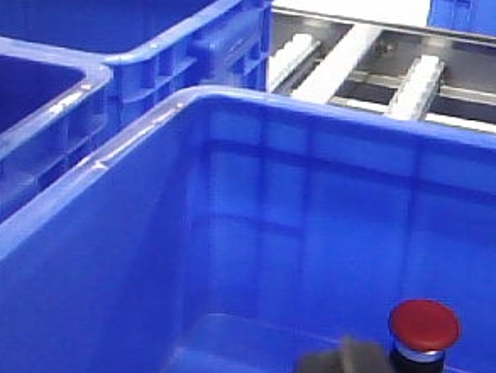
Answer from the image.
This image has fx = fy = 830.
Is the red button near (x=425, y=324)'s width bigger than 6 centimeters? no
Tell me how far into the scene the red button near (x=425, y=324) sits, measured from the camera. 43.1 centimeters
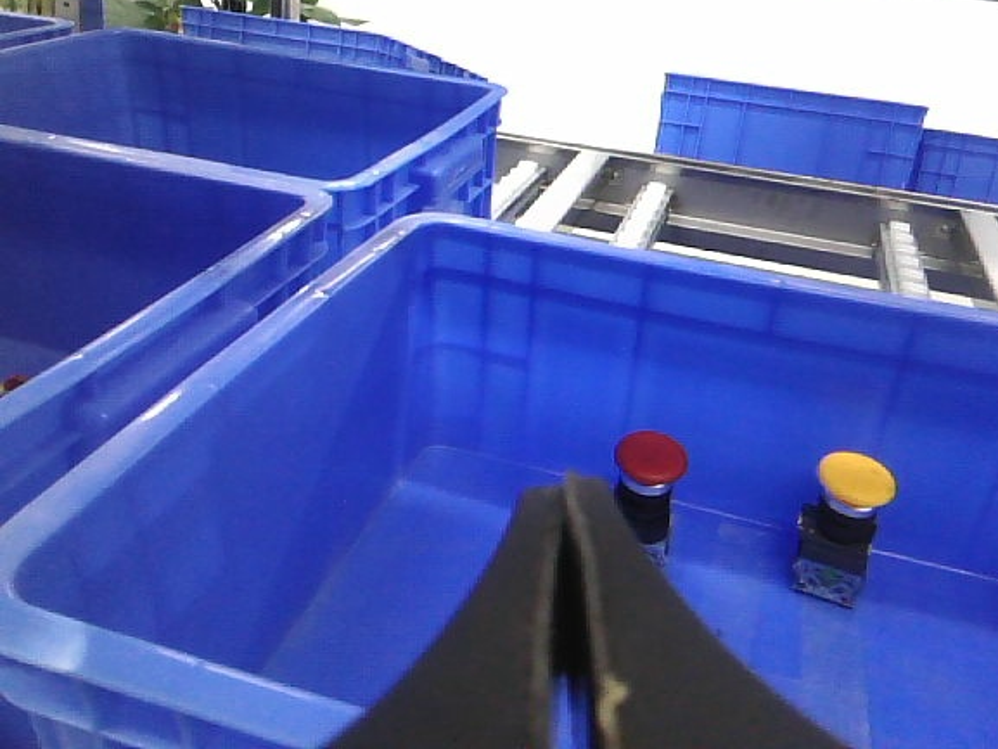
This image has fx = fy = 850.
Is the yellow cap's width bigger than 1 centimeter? yes
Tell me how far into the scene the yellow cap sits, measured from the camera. 42.2 centimeters
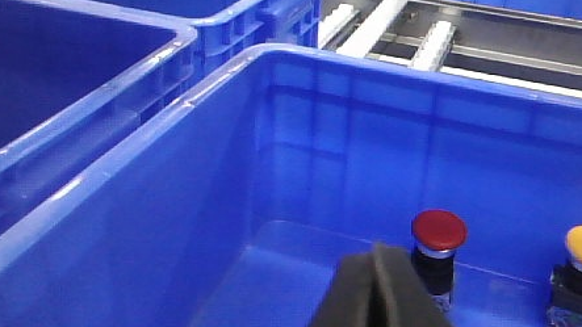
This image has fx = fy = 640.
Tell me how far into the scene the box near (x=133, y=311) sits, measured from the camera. 35.6 centimeters
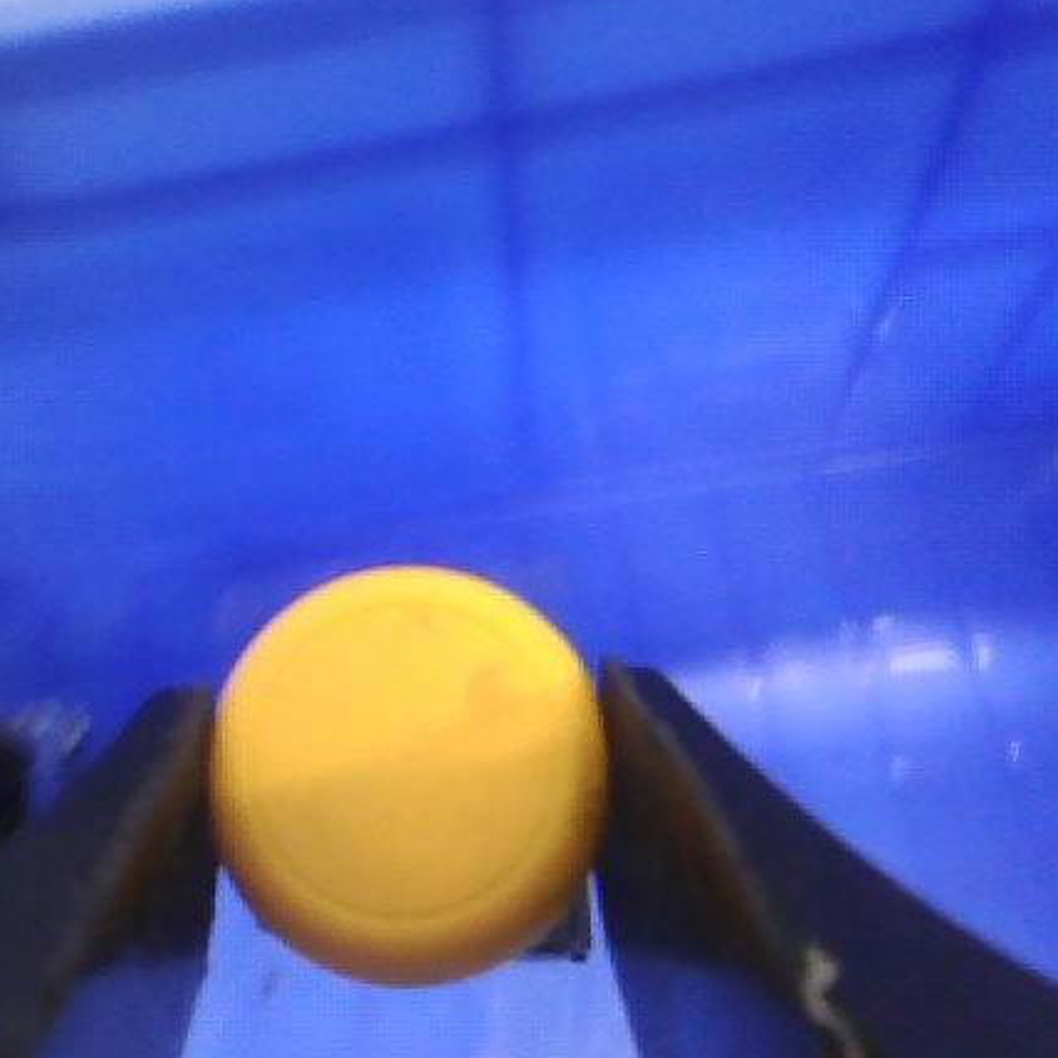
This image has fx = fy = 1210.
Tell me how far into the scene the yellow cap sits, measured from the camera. 10.6 centimeters
